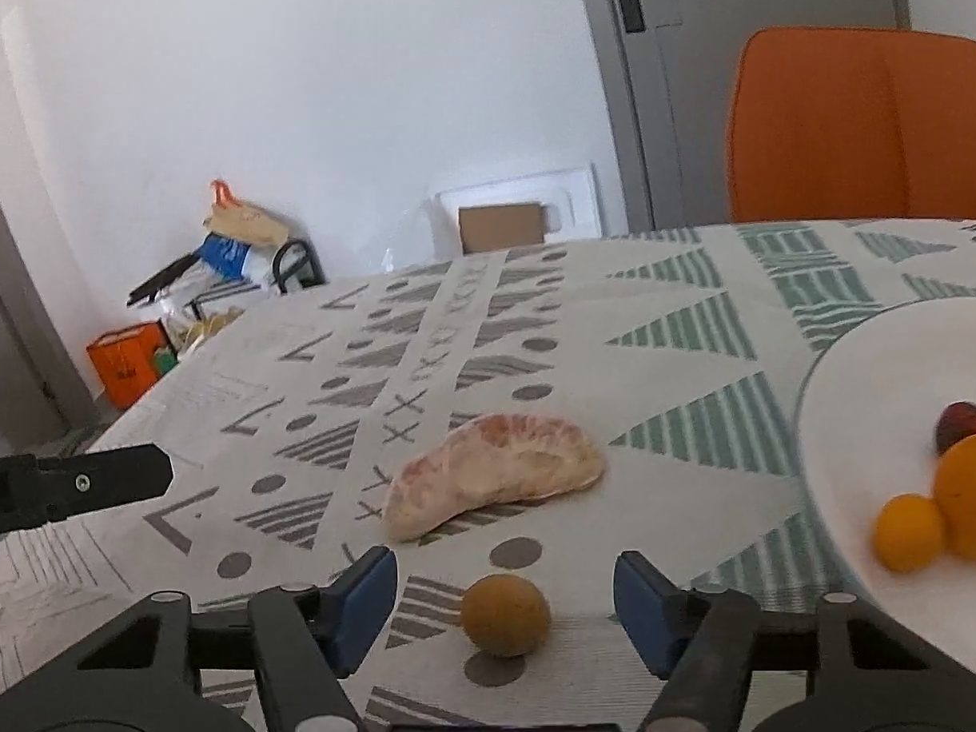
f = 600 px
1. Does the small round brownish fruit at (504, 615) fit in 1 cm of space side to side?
no
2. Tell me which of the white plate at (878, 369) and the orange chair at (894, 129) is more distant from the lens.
the orange chair
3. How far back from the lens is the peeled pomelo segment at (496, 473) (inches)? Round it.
9 in
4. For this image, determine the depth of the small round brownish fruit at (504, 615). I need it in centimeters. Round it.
17 cm
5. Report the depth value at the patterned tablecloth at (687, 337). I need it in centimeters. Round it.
29 cm
